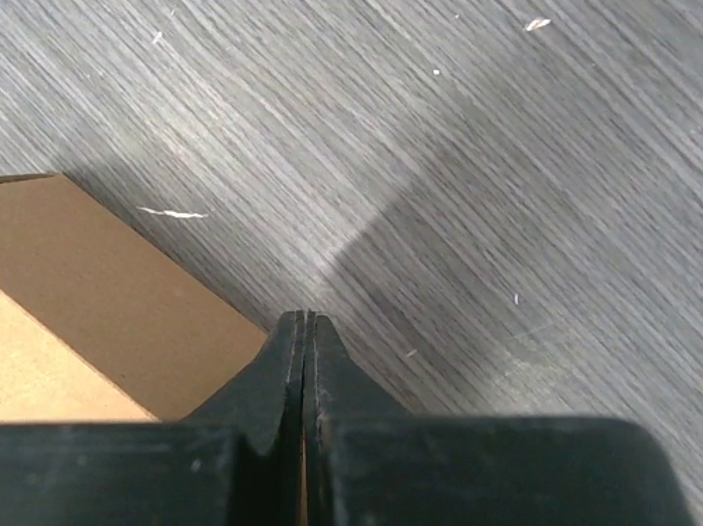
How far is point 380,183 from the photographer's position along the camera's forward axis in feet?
0.542

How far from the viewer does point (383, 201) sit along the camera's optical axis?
166mm

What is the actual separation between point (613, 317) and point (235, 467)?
14.7 cm

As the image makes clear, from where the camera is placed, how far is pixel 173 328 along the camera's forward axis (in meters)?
0.156

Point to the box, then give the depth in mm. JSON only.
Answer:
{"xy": [9, 319], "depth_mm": 128}

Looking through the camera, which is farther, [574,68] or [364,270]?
[364,270]

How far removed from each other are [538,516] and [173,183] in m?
0.167

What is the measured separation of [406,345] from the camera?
0.577 ft

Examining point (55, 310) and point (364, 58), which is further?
point (364, 58)

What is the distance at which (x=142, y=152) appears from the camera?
178mm

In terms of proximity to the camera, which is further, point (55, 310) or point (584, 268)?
point (584, 268)

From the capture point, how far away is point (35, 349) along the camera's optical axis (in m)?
0.129

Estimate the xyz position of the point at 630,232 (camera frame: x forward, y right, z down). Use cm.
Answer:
(15.5, 7.6, -0.8)

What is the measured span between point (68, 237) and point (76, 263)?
0.012 m

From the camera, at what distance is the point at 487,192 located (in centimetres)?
16.0

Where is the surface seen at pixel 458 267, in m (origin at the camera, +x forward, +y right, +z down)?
(0.167, 0.031, 0.001)

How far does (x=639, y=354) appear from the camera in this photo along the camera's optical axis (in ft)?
0.534

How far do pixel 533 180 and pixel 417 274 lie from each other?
4.3 centimetres
